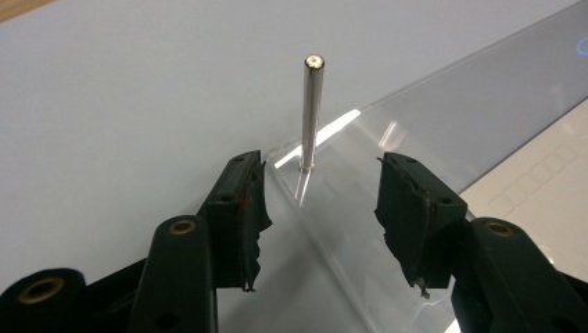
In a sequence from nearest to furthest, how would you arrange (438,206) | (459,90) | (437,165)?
1. (438,206)
2. (437,165)
3. (459,90)

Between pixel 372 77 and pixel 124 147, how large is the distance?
143 mm

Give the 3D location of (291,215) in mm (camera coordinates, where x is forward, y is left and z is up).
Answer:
(139, 1, -23)

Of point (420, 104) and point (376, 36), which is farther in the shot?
point (376, 36)

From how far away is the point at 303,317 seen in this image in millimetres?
120

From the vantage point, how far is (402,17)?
0.20 meters

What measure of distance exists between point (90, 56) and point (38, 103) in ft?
0.13

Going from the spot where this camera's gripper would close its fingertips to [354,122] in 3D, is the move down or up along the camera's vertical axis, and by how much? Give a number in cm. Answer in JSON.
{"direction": "up", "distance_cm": 2.6}

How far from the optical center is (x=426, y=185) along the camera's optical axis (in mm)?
80

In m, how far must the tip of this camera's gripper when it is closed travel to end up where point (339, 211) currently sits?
0.04

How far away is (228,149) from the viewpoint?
15.5cm

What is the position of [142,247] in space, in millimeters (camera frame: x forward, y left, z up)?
(132, 67, -36)

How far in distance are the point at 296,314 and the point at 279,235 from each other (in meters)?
0.03

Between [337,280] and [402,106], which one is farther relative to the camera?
[402,106]

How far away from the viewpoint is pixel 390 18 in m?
0.20

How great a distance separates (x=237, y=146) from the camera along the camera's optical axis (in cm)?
15.6

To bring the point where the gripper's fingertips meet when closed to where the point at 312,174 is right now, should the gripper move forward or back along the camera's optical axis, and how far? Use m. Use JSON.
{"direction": "forward", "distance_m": 0.038}

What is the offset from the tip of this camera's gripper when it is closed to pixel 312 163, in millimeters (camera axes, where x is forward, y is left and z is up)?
(35, 1, 4)

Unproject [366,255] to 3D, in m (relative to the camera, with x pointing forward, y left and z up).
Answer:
(0.132, -0.032, -0.039)

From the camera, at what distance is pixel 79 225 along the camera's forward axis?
0.445 feet

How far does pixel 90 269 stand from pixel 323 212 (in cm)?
10.4

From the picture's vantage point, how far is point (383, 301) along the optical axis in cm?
12.3

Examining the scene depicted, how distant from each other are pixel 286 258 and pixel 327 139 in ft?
0.21

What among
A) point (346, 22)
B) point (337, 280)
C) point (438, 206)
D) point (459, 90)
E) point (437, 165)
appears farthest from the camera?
point (346, 22)

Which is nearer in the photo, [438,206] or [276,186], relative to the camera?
[438,206]

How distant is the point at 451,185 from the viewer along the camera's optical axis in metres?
0.15

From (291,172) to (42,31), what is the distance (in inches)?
7.44
